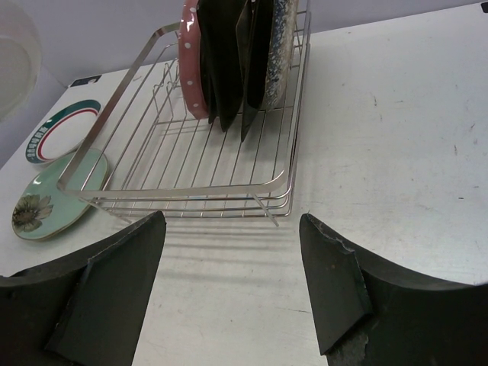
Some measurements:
- The pink plate seen at (x=188, y=41) right of hand?
a: Yes b: No
- b
- In the image, to move the rack seen at (x=184, y=168) to the pink plate seen at (x=188, y=41), is the direction down or up?
a: down b: up
- b
- Does the rack seen at (x=184, y=168) sit right of your fingertips?
a: Yes b: No
- b
